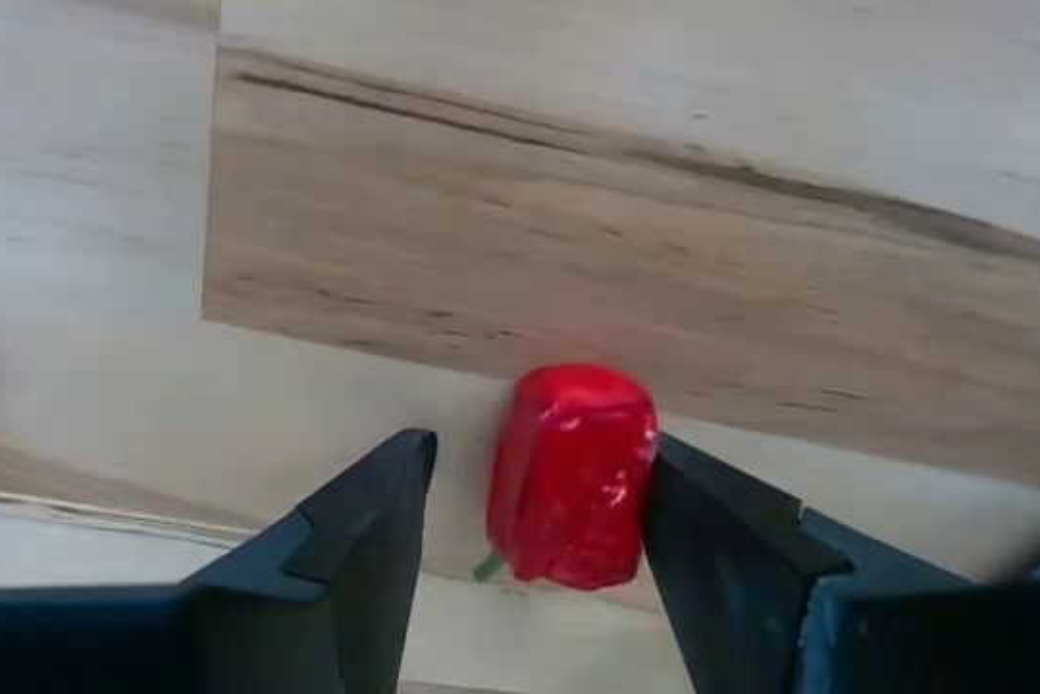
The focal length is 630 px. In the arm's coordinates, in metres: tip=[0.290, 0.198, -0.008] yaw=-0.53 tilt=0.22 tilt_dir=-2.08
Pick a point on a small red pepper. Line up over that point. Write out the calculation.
Small red pepper: at (571, 479)
Where the gripper would land: (540, 456)
Gap right in the picture ≈ 0.003 m
Gap up in the picture ≈ 0.007 m, ignoring height (the point only appears below the landing spot because of the viewpoint)
Picture right, in the arm's axes = (cos(yaw), sin(yaw)) = (cos(-0.53), sin(-0.53)) = (0.863, -0.506)
Picture up, in the arm's axes = (-sin(yaw), cos(yaw)) = (0.506, 0.863)
Move = gap right * picture right + gap up * picture up = 0.003 * (0.863, -0.506) + 0.007 * (0.506, 0.863) = (0.006, 0.005) m
Target = tip + move = (0.290, 0.198) + (0.006, 0.005) = (0.296, 0.203) m
Distance to move = sqrt(0.006^2 + 0.005^2) = 0.008 m
Lined up already (within 0.02 m)? 0.008 < 0.02, so yes
